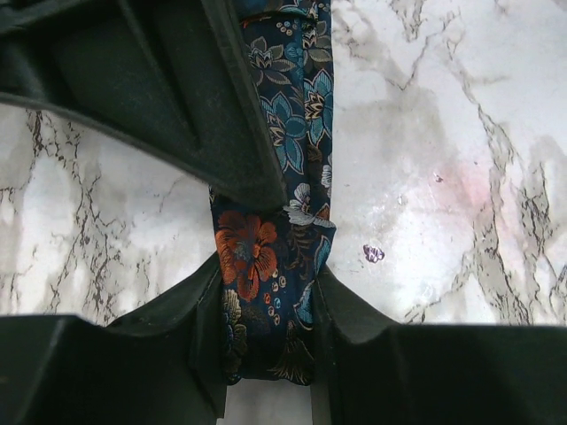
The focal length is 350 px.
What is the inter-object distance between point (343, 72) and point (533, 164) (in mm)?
105

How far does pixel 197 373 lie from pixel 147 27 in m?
0.093

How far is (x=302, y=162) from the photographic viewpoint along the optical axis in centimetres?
14.1

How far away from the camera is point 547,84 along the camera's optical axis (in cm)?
18.1

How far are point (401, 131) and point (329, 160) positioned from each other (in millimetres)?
51

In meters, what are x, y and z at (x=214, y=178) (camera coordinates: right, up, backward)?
(-0.024, 0.013, -0.119)

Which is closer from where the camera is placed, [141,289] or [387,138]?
[141,289]

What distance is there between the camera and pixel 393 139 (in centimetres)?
17.2

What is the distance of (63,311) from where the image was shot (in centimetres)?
14.8

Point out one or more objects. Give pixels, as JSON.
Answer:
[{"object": "tie", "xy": [275, 257]}]

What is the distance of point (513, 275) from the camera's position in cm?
15.4

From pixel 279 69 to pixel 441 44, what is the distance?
0.100 m

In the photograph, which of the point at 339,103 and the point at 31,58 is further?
the point at 339,103

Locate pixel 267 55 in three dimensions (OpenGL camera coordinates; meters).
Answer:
(-0.008, 0.072, -0.154)

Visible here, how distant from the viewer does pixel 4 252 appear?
155mm

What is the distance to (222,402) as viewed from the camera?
3.66 inches

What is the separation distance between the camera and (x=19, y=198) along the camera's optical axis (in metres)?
0.161

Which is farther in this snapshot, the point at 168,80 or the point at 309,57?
the point at 309,57
